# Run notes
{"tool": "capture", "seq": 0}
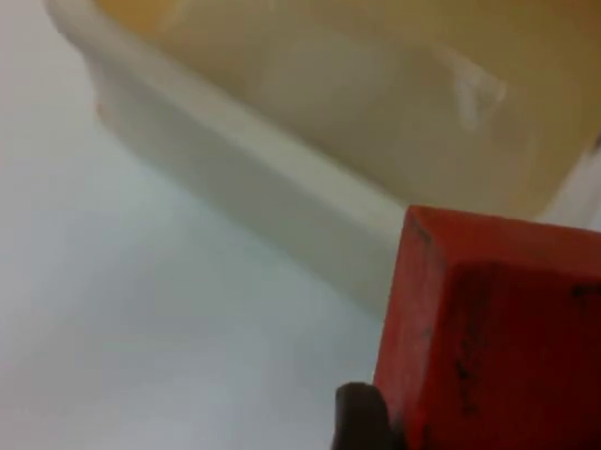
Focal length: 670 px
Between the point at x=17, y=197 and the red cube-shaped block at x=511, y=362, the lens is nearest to the red cube-shaped block at x=511, y=362.
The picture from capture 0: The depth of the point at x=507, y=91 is 53cm.
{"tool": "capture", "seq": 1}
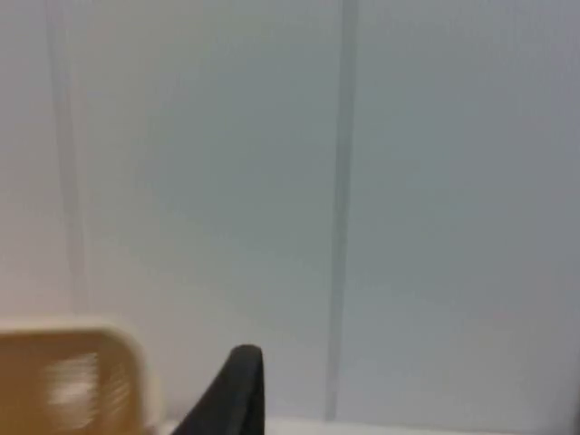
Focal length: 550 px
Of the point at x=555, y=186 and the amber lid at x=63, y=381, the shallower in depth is the amber lid at x=63, y=381.
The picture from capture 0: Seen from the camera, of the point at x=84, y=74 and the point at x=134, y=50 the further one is the point at x=84, y=74.
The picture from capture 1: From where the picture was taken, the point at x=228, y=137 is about 76cm away.
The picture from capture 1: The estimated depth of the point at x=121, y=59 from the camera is 72cm.
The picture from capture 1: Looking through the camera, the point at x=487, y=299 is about 84cm away.
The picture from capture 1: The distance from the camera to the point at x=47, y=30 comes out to 71cm.
